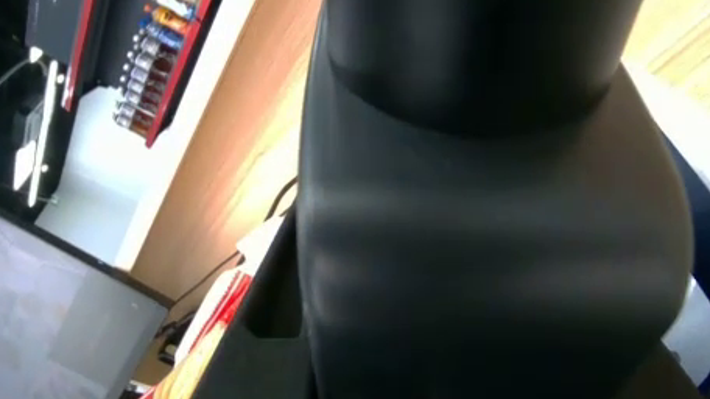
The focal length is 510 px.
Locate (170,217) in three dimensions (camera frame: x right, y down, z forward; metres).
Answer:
(-0.193, 0.019, 0.549)

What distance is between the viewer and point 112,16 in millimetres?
1884

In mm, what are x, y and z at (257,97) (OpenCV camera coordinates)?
(-88, -94, 475)

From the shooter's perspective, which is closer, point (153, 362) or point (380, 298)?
point (380, 298)

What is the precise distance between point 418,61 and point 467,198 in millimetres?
15

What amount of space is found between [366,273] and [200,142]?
1.380 feet

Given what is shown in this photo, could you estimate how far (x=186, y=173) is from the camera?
0.48m

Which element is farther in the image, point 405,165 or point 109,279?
point 109,279

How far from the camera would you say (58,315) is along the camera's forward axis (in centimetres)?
58.6

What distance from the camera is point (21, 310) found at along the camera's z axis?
0.59m

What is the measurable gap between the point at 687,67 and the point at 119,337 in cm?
59.9

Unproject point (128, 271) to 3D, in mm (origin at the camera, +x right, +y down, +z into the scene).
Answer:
(-250, 81, 579)

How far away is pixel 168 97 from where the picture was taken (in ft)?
6.60

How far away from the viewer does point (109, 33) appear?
6.346 ft

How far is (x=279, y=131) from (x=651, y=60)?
365mm

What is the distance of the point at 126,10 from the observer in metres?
1.86

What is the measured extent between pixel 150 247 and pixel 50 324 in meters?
0.15

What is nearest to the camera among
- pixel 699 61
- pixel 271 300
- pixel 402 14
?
pixel 402 14

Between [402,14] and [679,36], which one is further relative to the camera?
[679,36]

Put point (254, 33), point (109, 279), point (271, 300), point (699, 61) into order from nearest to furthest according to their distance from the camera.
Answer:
point (271, 300)
point (699, 61)
point (254, 33)
point (109, 279)

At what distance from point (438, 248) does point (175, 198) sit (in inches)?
19.44

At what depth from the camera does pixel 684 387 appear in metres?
0.07

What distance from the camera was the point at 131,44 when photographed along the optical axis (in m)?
1.94
